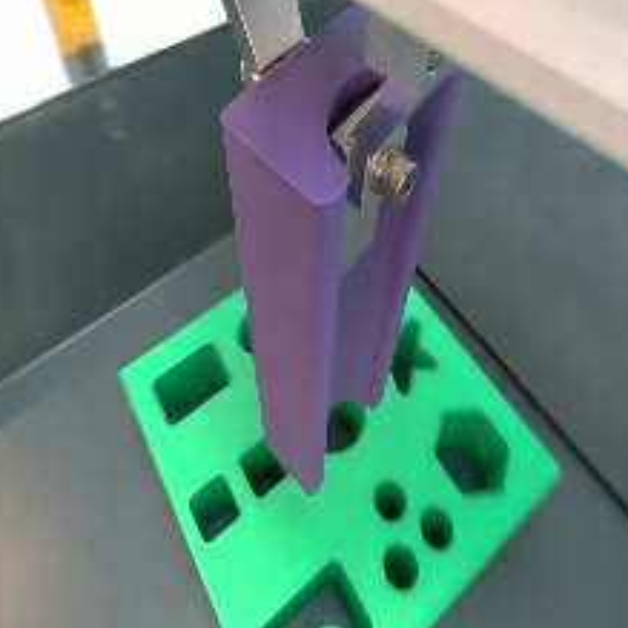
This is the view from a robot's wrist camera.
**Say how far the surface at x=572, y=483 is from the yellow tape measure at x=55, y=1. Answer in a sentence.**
The segment joining the surface at x=572, y=483 and the yellow tape measure at x=55, y=1 has a length of 50.3 centimeters.

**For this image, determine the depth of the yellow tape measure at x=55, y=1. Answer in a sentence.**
The distance from the camera to the yellow tape measure at x=55, y=1 is 34.5 centimeters.

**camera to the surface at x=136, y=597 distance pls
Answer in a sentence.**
The estimated depth of the surface at x=136, y=597 from the camera is 30.8 centimeters.

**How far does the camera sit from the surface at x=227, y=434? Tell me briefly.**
The surface at x=227, y=434 is at a depth of 31.4 centimeters.

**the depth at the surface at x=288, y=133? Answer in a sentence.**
The range from the camera to the surface at x=288, y=133 is 11.2 centimeters.

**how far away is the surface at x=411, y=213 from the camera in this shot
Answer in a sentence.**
The image puts the surface at x=411, y=213 at a depth of 16.0 centimeters.

